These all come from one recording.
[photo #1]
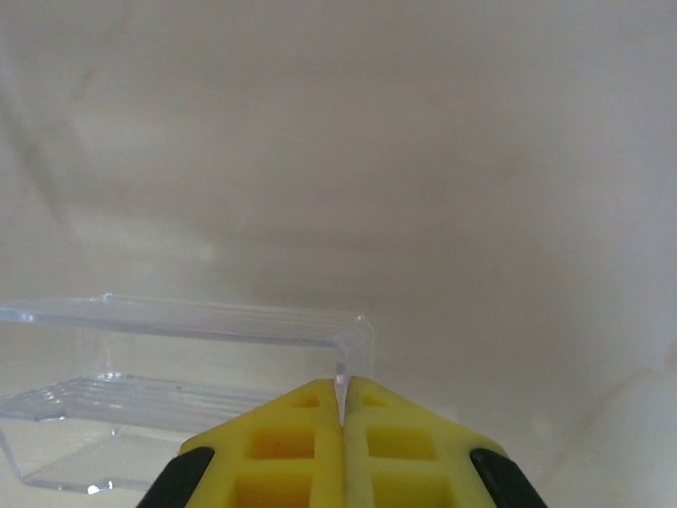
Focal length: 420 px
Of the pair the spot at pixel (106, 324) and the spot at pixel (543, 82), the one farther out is the spot at pixel (106, 324).
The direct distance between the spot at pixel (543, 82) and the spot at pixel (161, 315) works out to 17.7 centimetres.
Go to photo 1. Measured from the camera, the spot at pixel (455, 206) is 15.9 centimetres away.
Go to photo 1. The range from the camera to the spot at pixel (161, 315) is 18.1 centimetres.
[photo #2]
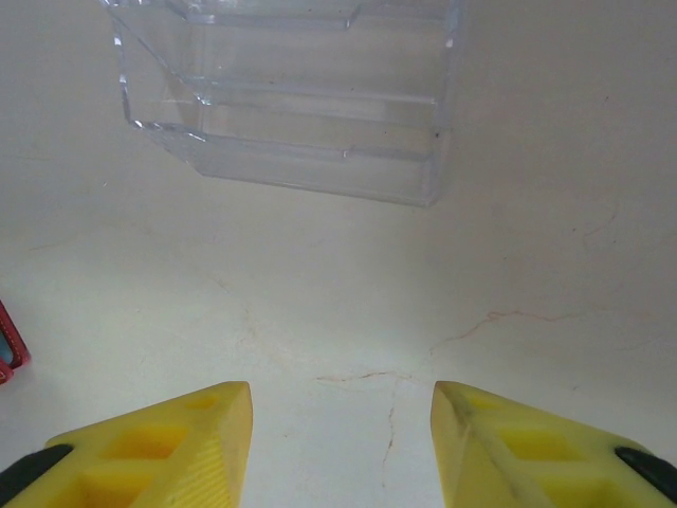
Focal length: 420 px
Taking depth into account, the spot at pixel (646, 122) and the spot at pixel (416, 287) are 9.7 centimetres apart.
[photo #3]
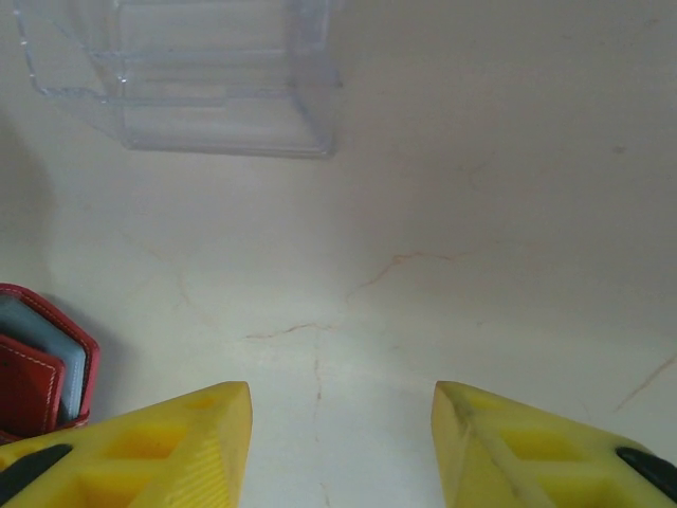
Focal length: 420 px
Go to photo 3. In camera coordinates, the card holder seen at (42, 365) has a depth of 17.7 centimetres.
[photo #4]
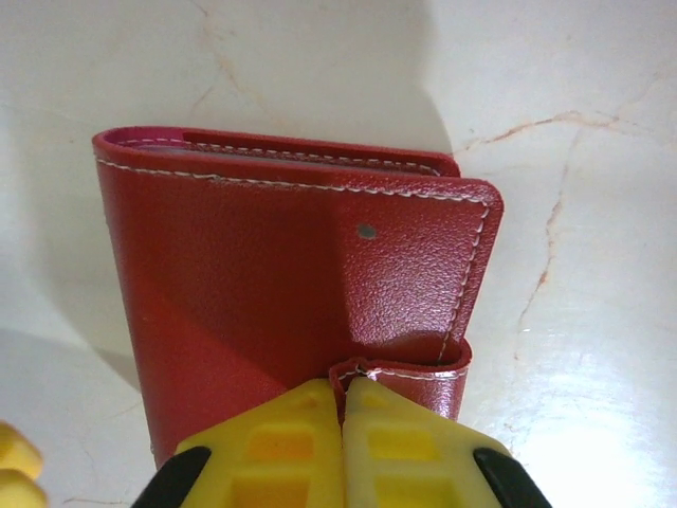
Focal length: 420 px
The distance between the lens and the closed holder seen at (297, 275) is 8.1 centimetres.
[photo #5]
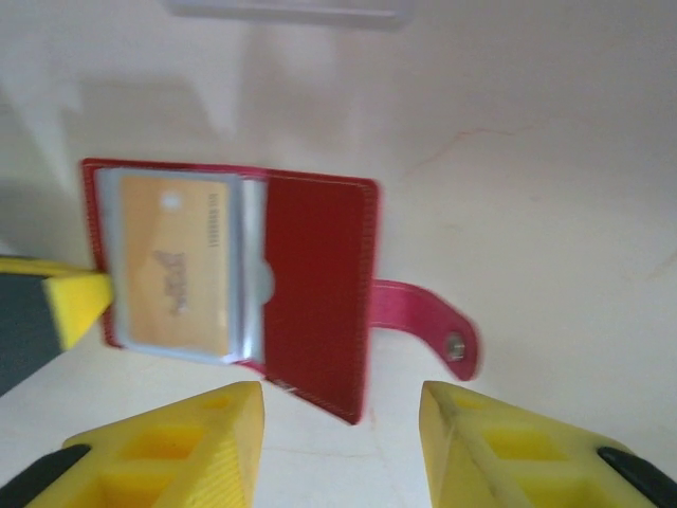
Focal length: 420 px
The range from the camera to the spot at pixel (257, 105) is 18.6 centimetres.
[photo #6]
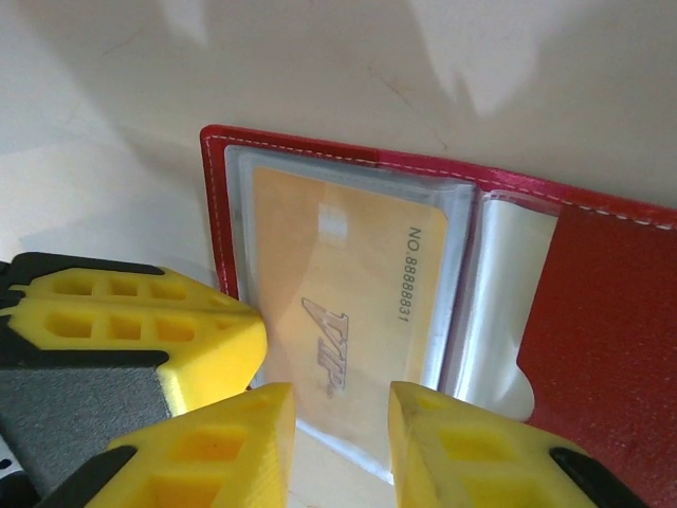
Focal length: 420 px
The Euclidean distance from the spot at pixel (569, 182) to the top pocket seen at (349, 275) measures 5.2 centimetres.
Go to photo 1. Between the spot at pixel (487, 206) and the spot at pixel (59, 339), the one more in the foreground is the spot at pixel (487, 206).
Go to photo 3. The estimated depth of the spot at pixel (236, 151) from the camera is 18.2 centimetres.
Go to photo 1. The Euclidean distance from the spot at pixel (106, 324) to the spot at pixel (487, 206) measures 16.1 centimetres.
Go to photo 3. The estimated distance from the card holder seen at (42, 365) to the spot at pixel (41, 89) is 13.3 centimetres.
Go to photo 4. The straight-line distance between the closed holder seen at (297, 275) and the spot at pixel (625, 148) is 6.7 centimetres.
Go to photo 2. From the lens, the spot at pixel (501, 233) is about 15.6 centimetres away.
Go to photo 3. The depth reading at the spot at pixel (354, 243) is 17.5 centimetres.
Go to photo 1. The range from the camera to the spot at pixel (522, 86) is 14.7 centimetres.
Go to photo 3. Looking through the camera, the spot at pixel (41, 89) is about 20.3 centimetres away.
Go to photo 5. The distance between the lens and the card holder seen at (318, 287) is 18.0 centimetres.
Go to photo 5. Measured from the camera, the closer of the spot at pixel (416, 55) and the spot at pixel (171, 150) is the spot at pixel (416, 55).
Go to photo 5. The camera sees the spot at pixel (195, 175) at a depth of 18.6 centimetres.
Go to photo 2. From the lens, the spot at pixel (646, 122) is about 13.7 centimetres away.
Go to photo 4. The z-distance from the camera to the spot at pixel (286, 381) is 9.5 centimetres.
